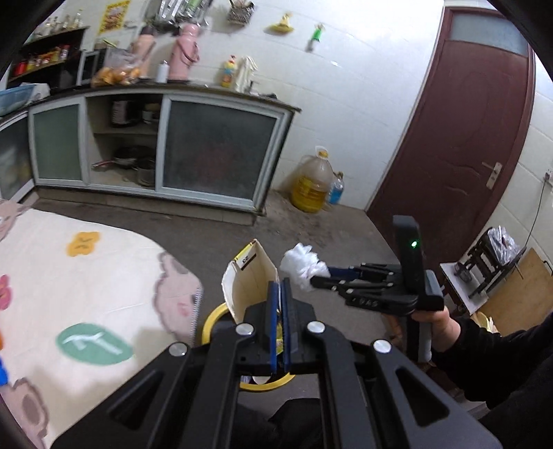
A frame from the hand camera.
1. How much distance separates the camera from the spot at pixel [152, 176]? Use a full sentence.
From the viewpoint of this photo, the spot at pixel [152, 176] is 105.0 cm away.
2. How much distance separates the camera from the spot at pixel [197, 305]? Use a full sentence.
From the viewpoint of this photo, the spot at pixel [197, 305] is 30.9 cm away.
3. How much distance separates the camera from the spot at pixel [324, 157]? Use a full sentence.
From the viewpoint of this photo, the spot at pixel [324, 157] is 148.1 cm away.
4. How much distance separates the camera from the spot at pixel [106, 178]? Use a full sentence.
From the viewpoint of this photo, the spot at pixel [106, 178] is 99.7 cm away.
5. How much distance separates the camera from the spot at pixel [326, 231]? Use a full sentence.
From the viewpoint of this photo, the spot at pixel [326, 231] is 152.7 cm away.
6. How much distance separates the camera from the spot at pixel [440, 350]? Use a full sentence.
From the viewpoint of this photo, the spot at pixel [440, 350] is 21.6 cm away.
